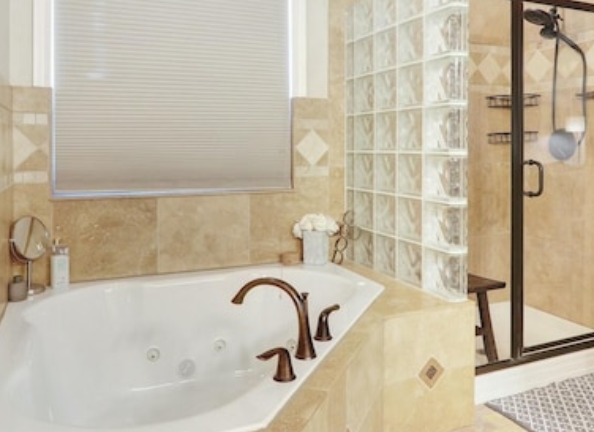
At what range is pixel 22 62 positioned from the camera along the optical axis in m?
2.30

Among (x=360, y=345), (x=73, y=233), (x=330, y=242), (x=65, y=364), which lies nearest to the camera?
(x=360, y=345)

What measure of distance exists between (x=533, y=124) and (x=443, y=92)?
30.2 inches

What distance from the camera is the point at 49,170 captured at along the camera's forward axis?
2.39 metres

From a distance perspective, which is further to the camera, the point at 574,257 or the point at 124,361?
the point at 574,257

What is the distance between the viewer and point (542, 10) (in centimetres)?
260

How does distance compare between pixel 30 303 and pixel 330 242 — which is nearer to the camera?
pixel 30 303

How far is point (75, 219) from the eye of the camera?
245 centimetres

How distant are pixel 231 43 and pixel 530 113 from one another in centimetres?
158

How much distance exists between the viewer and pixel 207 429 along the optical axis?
1.20m

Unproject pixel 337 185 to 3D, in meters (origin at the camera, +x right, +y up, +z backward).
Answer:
(0.23, 0.17, -2.94)

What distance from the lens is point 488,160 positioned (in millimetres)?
2671

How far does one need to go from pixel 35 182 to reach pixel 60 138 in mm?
228

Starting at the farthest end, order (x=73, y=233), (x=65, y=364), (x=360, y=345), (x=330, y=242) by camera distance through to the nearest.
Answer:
(x=330, y=242)
(x=73, y=233)
(x=65, y=364)
(x=360, y=345)

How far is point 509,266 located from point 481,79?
95 centimetres

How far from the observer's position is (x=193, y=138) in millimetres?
2651

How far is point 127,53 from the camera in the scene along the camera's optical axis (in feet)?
8.12

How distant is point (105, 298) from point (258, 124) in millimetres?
1122

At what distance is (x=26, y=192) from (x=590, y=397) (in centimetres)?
271

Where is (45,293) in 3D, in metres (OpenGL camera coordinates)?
(-1.06, -0.32, -2.30)

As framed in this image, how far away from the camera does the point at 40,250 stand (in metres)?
2.29

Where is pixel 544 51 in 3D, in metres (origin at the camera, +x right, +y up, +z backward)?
(1.28, 0.85, -2.62)

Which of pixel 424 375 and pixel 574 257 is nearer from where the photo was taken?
pixel 424 375
